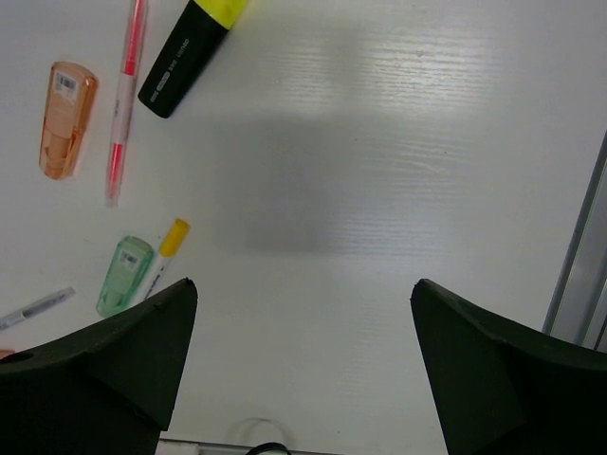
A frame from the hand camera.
Q1. Which direction, left or right, would you tug the yellow cap at pixel (180, 229) to get it nearer the middle of the image?
A1. Right

Q2. If the next step is backing off from the yellow cap at pixel (180, 229), which way, left or right in the camera image, should the gripper head?
A2. Right

